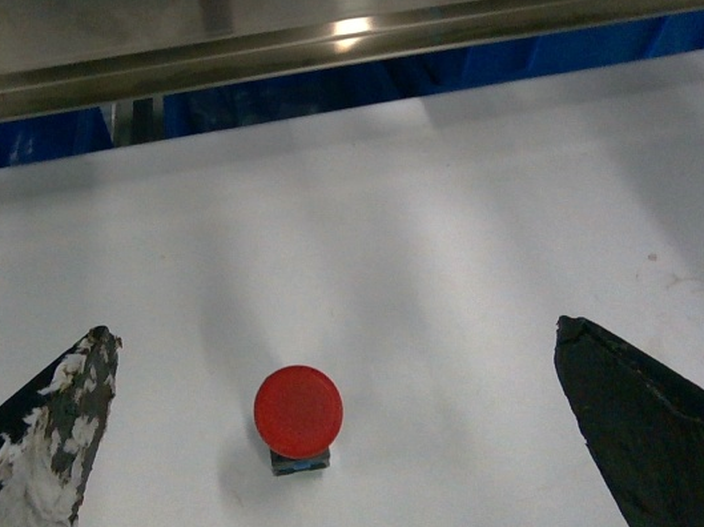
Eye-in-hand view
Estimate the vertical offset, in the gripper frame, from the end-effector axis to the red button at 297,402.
0.112 m down.

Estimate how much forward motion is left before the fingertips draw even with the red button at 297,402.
0.081 m.

